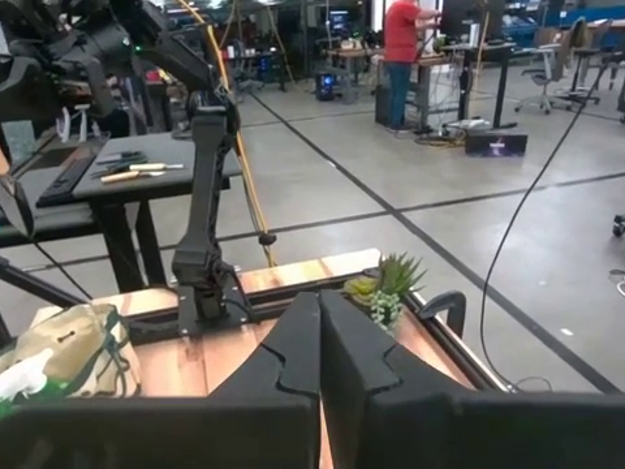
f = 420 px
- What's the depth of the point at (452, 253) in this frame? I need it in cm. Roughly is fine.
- Approx. 274 centimeters.
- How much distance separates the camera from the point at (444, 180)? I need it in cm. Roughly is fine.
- Approx. 388 centimeters.
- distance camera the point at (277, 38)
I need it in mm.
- Approx. 6690 millimeters.
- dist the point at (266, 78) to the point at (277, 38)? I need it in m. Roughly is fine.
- Approx. 0.83 meters.
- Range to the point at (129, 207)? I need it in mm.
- Approx. 1207 millimeters.
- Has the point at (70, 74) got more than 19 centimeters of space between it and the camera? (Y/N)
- Y.
